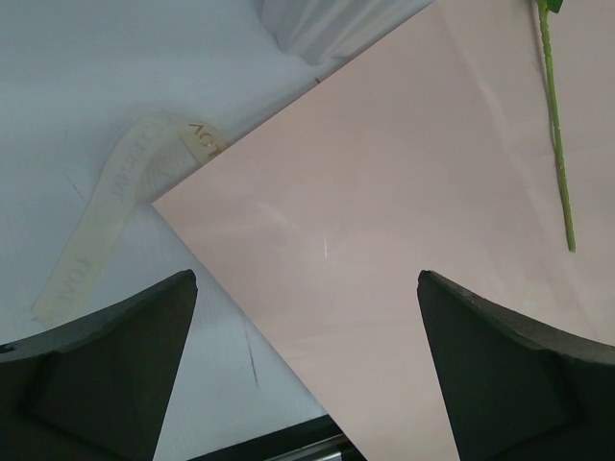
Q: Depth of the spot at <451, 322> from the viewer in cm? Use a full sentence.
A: In camera coordinates, the spot at <451, 322> has a depth of 11.5 cm.
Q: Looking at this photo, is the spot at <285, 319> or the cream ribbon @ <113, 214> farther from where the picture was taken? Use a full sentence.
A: Between the cream ribbon @ <113, 214> and the spot at <285, 319>, the one that lies farther from the camera is the spot at <285, 319>.
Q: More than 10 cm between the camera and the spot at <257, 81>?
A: Yep
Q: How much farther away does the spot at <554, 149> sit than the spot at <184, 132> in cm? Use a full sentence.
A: The depth of the spot at <554, 149> exceeds that of the spot at <184, 132> by 9.2 cm.
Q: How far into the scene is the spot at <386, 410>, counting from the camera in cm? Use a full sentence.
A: The camera is separated from the spot at <386, 410> by 33.3 cm.
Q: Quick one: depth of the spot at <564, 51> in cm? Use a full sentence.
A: In camera coordinates, the spot at <564, 51> has a depth of 33.8 cm.
